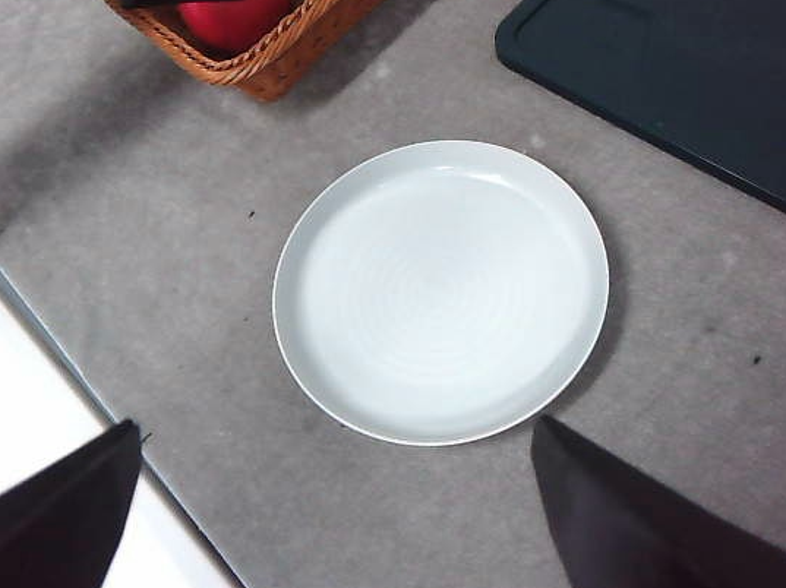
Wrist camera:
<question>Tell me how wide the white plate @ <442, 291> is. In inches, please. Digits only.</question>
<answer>7</answer>
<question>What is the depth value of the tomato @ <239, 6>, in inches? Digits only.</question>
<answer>18</answer>
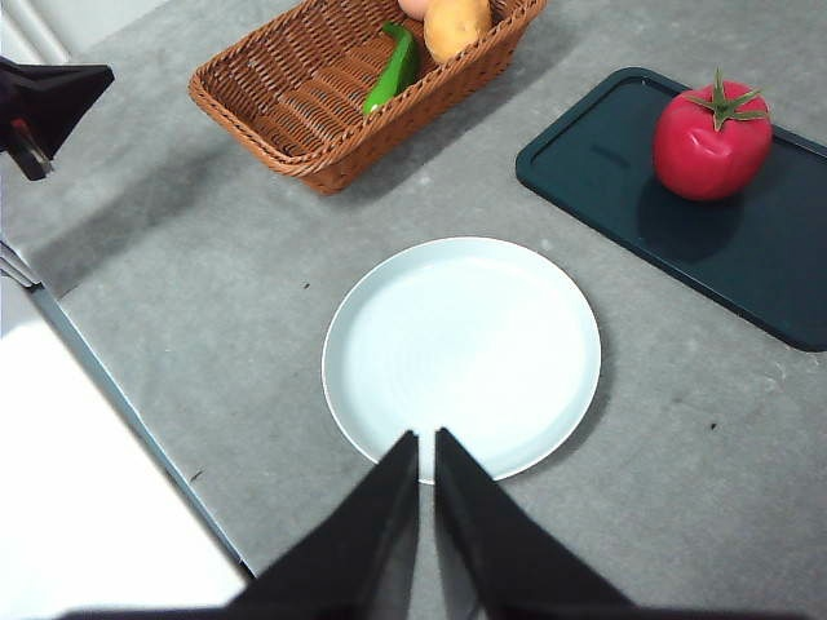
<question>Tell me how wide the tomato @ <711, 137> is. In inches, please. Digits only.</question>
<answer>3</answer>
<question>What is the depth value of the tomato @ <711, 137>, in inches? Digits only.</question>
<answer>15</answer>
